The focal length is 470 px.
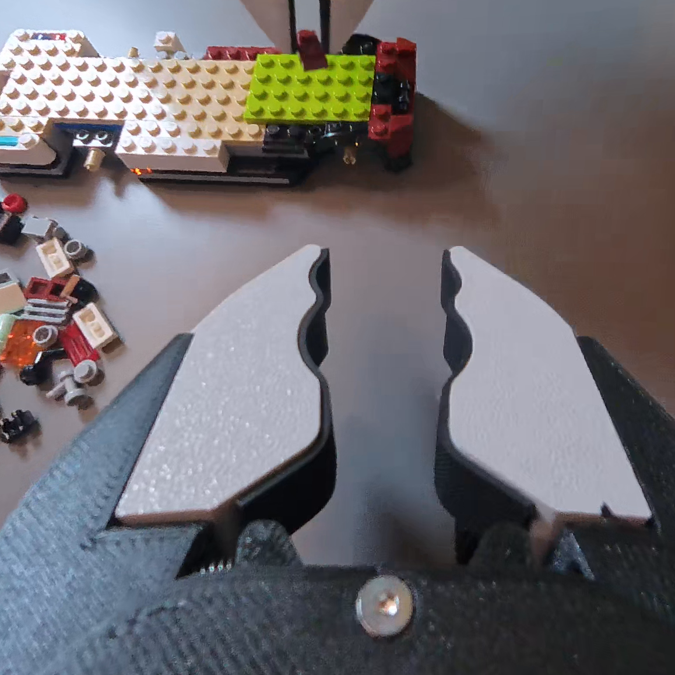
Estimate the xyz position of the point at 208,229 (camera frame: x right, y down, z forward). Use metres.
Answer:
(-0.049, -0.044, 0.190)

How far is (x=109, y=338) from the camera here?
0.586 ft

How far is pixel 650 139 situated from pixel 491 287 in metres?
0.135

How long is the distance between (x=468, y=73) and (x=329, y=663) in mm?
217

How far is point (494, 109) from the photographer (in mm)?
187

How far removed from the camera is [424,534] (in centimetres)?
14.9

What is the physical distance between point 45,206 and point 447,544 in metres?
0.201

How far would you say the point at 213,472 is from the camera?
2.85 inches

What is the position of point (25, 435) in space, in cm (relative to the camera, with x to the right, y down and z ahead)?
(-10.3, 3.1, 17.7)

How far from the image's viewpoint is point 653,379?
0.490 ft

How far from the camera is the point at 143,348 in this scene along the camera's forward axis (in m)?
0.180

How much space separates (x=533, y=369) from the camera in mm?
84

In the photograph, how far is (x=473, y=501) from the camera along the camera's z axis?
0.073 meters

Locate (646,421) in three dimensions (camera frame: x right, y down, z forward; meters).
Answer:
(0.051, 0.013, 0.073)

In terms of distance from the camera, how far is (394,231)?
0.178 meters
